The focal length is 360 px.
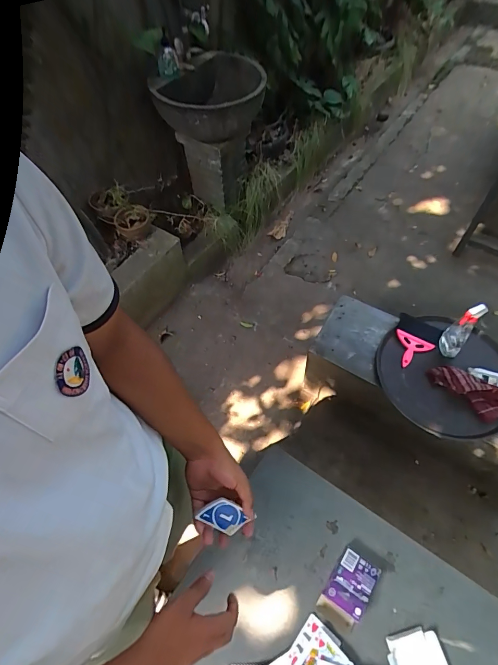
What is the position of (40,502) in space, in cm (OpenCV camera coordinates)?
(-14.4, 11.8, 24.7)

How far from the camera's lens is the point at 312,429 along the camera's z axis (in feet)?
4.775

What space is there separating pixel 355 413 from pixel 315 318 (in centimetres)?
56.0

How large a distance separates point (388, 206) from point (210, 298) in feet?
4.441

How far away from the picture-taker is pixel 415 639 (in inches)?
23.68

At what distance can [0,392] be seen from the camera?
8.31 inches

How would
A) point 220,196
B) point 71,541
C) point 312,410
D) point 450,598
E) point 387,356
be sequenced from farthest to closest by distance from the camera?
point 220,196 → point 312,410 → point 387,356 → point 450,598 → point 71,541

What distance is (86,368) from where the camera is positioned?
278 millimetres

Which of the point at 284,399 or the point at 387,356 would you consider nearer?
the point at 387,356

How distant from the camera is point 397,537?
2.268 feet

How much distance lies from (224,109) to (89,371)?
1255mm

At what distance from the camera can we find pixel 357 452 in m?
1.360

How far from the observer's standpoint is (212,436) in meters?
0.530

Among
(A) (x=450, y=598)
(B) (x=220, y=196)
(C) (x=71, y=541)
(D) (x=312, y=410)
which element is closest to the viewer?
(C) (x=71, y=541)

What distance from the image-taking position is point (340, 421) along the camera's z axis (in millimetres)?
1432

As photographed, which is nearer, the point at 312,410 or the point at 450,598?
the point at 450,598

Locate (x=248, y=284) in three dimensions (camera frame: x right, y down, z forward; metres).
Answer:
(-0.003, -0.262, 1.973)

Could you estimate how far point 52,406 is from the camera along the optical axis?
24.9cm

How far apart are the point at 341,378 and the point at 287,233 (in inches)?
43.94

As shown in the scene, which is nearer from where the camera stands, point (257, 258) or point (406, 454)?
point (406, 454)

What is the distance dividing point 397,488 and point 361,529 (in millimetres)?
732

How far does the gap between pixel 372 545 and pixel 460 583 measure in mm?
164

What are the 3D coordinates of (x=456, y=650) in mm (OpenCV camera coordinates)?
(351, 537, 598)
